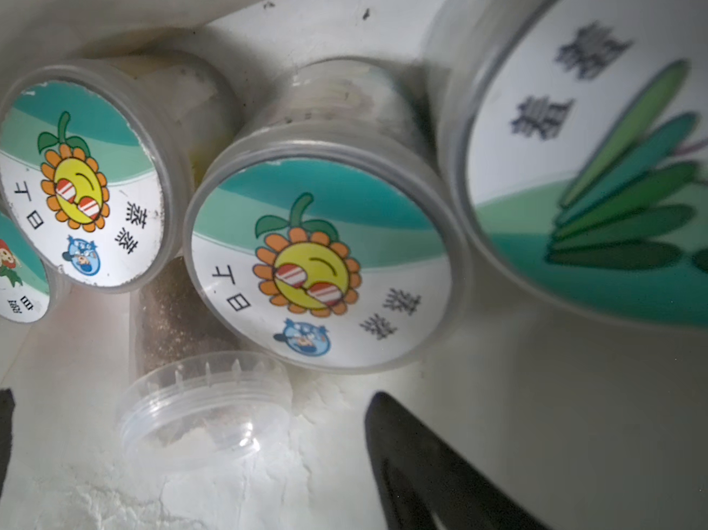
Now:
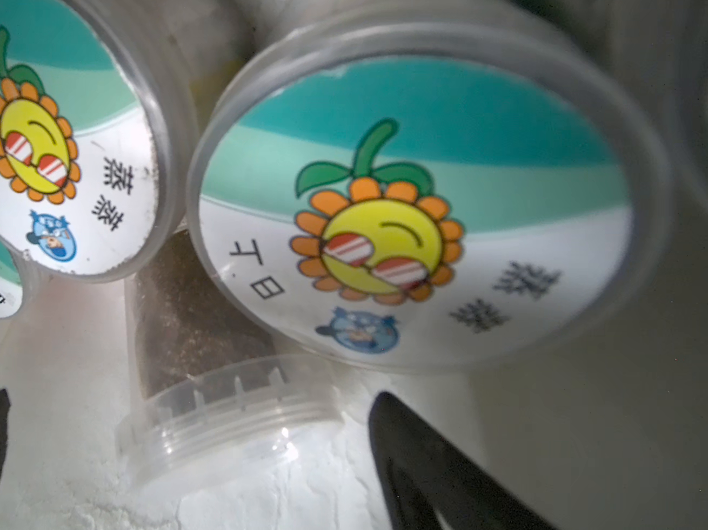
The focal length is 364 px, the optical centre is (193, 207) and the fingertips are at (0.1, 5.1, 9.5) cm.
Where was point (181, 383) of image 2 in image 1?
[166, 365]
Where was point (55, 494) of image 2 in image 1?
[60, 475]
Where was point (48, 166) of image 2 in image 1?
[86, 204]
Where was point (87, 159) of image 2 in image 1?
[115, 202]
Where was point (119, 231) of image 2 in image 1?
[133, 254]
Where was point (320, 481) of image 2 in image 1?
[276, 469]
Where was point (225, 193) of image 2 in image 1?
[209, 231]
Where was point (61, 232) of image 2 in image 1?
[90, 253]
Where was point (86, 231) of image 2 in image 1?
[109, 253]
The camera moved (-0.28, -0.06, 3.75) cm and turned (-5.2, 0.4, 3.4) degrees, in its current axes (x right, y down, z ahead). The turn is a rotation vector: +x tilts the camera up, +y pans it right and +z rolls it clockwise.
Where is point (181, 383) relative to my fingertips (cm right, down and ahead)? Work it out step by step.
Same point in image 1: (166, 365)
Lens distortion: small
Corrected for the turn = (166, 365) rotated by (5.2, -0.4, -3.4) degrees = (173, 329)
Shift in y = 329 - 383 = -54 px
Pixels from centre = 329 - 207 = 122 px
Depth = (focal length * move down - pixels from centre * move ahead) / shift = (364 * (-0.06) - 122 * 3.75) / (-54) = (-21.84 - 457.5) / (-54) = -479.34 / (-54) = 8.9 cm
Right of the camera: about -0.3 cm
Down from the camera: about 4.0 cm
Offset = (right, down, depth) - fingertips = (-0.3, 4.0, 8.9) - (0.1, 5.1, 9.5) = (-0.4, -1.1, -0.6) cm
If I closed now, would that point be between the fingertips? maybe
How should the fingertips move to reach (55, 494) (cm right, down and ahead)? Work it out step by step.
Same point in image 1: (60, 475)
Lens distortion: small
Corrected for the turn = (60, 475) rotated by (5.2, -0.4, -3.4) degrees = (79, 435)
Shift in y = 435 - 494 = -59 px
Pixels from centre = 435 - 207 = 228 px
Depth = (focal length * move down - pixels from centre * move ahead) / shift = (364 * (-0.06) - 228 * 3.75) / (-59) = (-21.84 - 855) / (-59) = -876.84 / (-59) = 14.9 cm
Right of the camera: about -5.6 cm
Down from the camera: about 11.0 cm
Offset = (right, down, depth) - fingertips = (-5.6, 11.0, 14.9) - (0.1, 5.1, 9.5) = (-5.7, 5.9, 5.4) cm
If I closed now, would that point be between the fingertips? no
